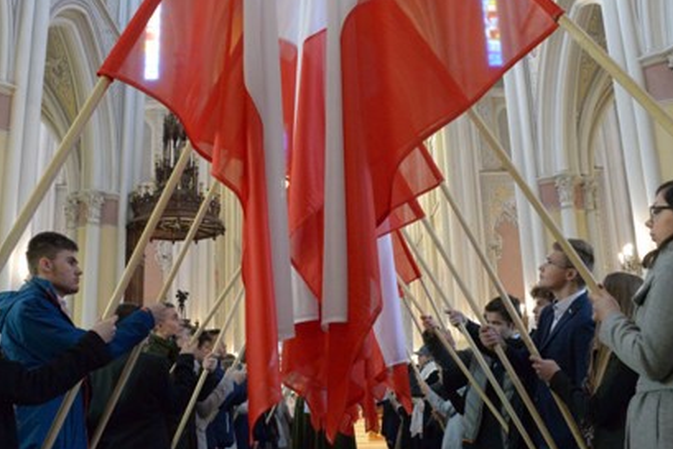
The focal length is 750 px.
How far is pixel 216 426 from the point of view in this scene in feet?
16.8

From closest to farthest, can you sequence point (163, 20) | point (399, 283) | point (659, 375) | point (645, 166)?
point (659, 375) < point (163, 20) < point (399, 283) < point (645, 166)

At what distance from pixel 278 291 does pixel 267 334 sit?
183 mm

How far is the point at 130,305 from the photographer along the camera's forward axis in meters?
3.06

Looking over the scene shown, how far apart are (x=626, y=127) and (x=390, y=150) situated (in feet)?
20.8

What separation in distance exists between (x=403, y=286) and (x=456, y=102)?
6.13ft

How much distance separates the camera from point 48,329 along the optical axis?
90.6 inches

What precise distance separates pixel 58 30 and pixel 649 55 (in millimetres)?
7945

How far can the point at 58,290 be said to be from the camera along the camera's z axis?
2.52 metres

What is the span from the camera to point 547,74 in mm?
11953

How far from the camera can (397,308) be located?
3.74 meters

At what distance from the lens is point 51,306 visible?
2374 millimetres

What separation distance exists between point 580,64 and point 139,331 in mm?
11033

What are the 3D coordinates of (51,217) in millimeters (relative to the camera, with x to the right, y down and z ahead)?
(-7138, -163, 18340)

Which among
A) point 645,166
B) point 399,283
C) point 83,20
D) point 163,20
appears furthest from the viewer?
point 83,20

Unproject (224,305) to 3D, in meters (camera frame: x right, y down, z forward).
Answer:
(-2.86, 2.05, 18.93)

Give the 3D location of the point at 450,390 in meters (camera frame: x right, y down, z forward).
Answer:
(0.63, 0.93, 4.26)

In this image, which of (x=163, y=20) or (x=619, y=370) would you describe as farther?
(x=163, y=20)

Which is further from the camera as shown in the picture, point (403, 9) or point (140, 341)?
point (403, 9)

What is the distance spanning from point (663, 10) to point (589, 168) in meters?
5.13

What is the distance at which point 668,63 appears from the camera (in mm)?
7996

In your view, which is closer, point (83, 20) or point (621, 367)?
point (621, 367)

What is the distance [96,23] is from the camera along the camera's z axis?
11392 millimetres
